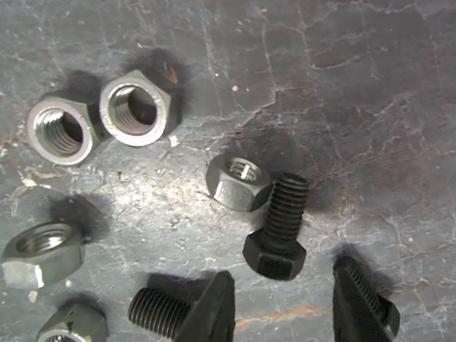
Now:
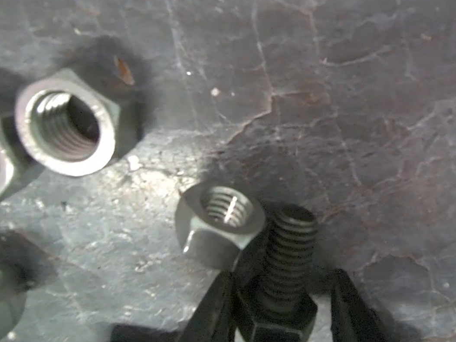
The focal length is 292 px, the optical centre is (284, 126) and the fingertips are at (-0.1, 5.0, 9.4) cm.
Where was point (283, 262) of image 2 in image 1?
[283, 211]
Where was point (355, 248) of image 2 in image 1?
[339, 209]
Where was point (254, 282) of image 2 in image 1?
[260, 229]
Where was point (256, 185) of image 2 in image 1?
[264, 158]
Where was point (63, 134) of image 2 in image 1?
[126, 117]
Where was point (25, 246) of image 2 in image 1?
[87, 207]
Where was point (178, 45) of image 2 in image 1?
[210, 55]
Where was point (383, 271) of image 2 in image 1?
[361, 228]
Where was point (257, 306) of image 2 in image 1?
[263, 243]
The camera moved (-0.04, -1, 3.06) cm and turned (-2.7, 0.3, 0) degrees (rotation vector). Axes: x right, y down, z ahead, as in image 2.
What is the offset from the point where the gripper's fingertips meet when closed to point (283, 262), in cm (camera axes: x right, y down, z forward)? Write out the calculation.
In image 1: (283, 211)
Lens distortion: small
With the camera's turn undone = (283, 211) rotated by (2.7, -0.3, 0) degrees = (281, 196)
Parallax in y = 196 - 262 = -66 px
Pixels from centre = 196 - 126 = 70 px
Depth = (focal length * move down - pixels from centre * move ahead) / parallax = (292 * (-1) - 70 * 3.06) / (-66) = (-292 - 214.2) / (-66) = -506.2 / (-66) = 7.7 cm
Right of the camera ≈ 0.0 cm
Down from the camera ≈ 3.4 cm
From the fingertips = (right, down, depth) - fingertips = (0.0, 3.4, 7.7) - (-0.1, 5.0, 9.4) = (0.1, -1.6, -1.7) cm
Between the fingers? no
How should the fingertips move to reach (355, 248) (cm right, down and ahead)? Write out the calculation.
In image 1: (339, 209)
Lens distortion: small
With the camera's turn undone = (339, 209) rotated by (2.7, -0.3, 0) degrees = (337, 194)
Parallax in y = 194 - 248 = -54 px
Pixels from centre = 194 - 126 = 68 px
Depth = (focal length * move down - pixels from centre * move ahead) / parallax = (292 * (-1) - 68 * 3.06) / (-54) = (-292 - 208.08) / (-54) = -500.08 / (-54) = 9.3 cm
Right of the camera ≈ 2.3 cm
Down from the camera ≈ 3.6 cm
From the fingertips = (right, down, depth) - fingertips = (2.3, 3.6, 9.3) - (-0.1, 5.0, 9.4) = (2.4, -1.4, -0.1) cm
Between the fingers? maybe
